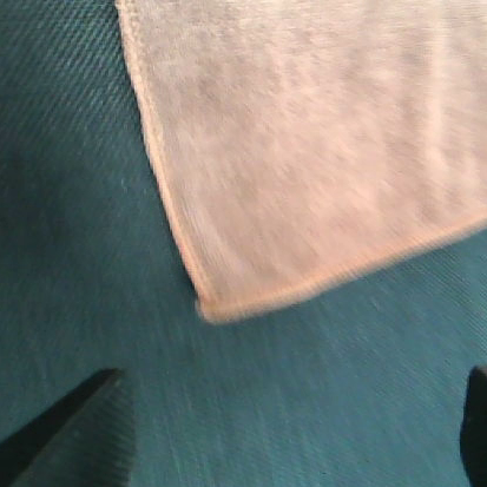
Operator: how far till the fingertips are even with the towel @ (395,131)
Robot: 140 mm
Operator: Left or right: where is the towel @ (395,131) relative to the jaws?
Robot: right
